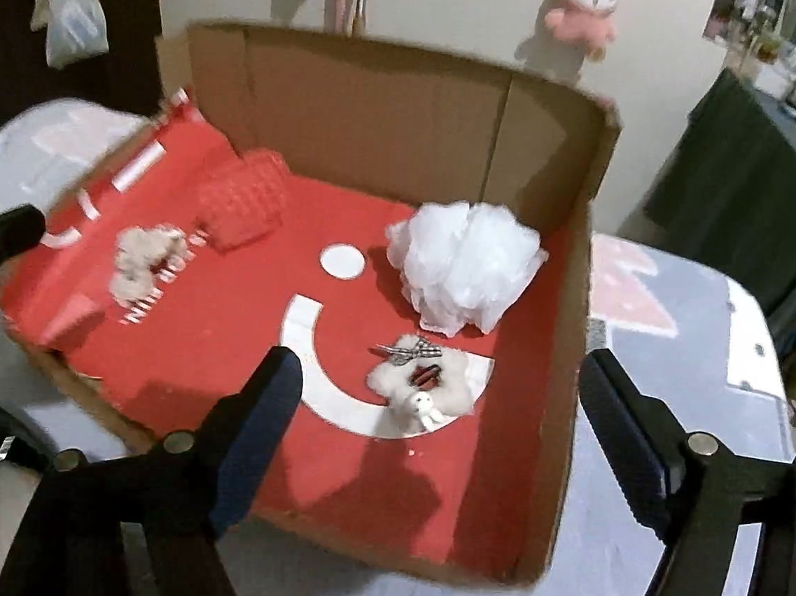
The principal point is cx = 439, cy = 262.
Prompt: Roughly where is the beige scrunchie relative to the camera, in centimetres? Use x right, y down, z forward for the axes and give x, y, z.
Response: (-20.5, 1.6, 24.7)

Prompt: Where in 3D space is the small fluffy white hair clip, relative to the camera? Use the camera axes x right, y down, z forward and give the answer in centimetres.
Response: (-1.0, 8.3, 23.7)

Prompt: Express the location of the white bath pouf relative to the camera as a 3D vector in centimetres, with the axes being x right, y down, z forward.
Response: (1.7, 1.7, 25.1)

